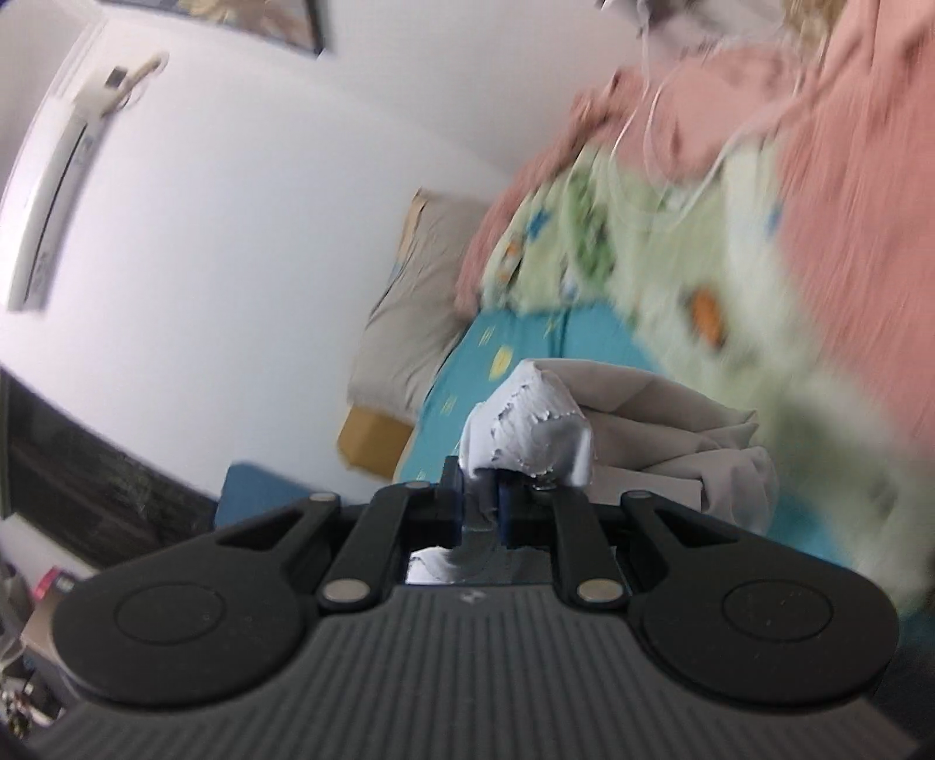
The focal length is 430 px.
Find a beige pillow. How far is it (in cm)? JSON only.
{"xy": [414, 328], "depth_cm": 119.4}
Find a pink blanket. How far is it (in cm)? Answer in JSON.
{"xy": [716, 93], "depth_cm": 27.2}
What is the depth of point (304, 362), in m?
1.373
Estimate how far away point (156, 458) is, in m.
1.304
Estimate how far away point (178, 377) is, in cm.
127.1
